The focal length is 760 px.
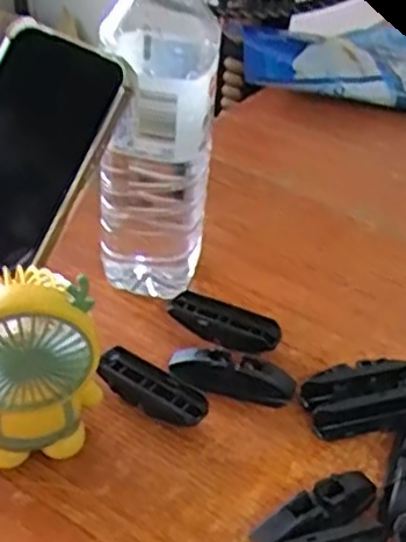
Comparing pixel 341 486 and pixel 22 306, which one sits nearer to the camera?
pixel 22 306

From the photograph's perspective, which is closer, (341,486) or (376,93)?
(341,486)

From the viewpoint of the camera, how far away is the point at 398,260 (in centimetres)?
56.0

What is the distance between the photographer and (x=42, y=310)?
1.083 feet

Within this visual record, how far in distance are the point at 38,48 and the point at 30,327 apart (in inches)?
6.82

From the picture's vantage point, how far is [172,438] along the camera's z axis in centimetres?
41.0

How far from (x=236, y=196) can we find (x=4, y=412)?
32.4 cm

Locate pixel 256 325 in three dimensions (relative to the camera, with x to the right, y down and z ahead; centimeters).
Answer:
(3.3, 3.3, 46.4)

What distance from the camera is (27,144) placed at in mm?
416

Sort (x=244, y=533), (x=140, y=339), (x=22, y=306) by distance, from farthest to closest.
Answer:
1. (x=140, y=339)
2. (x=244, y=533)
3. (x=22, y=306)

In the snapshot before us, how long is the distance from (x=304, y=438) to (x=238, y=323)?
8.8cm

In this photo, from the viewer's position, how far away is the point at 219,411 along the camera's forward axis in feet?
1.419

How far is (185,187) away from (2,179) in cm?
10.0

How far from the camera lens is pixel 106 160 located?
475 millimetres

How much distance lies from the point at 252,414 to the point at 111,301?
0.127 metres

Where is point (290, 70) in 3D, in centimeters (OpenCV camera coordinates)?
(8.6, -19.4, 76.4)

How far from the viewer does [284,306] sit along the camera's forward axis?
51.3 centimetres

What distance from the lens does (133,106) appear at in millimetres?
430

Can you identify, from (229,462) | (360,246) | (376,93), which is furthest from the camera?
(376,93)

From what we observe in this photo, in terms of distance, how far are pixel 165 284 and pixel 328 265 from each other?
0.123m

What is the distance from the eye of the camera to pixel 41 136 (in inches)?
16.33

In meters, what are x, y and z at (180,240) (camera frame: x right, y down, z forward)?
(-0.014, -0.018, 0.477)

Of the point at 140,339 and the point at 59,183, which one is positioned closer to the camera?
the point at 59,183
